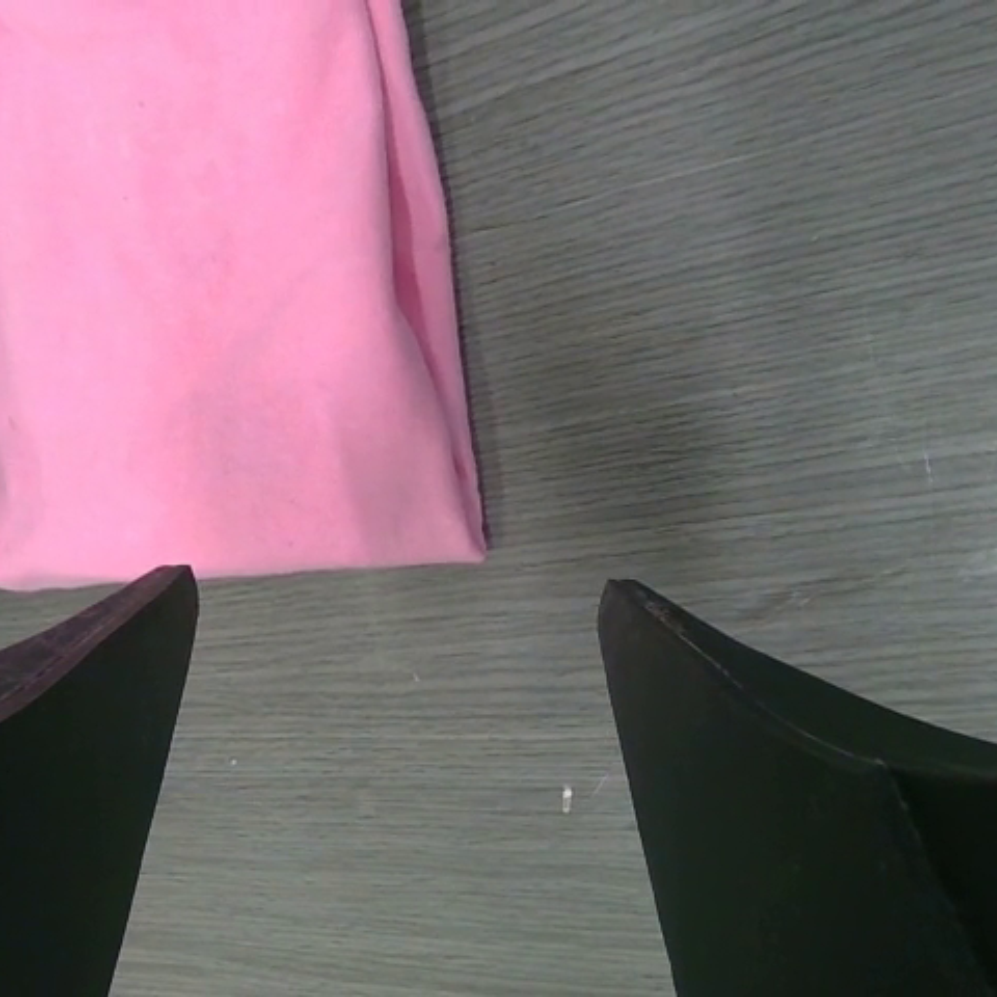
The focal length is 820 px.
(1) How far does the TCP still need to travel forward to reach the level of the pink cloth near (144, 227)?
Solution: approx. 117 mm
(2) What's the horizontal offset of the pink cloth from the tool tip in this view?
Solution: left: 70 mm
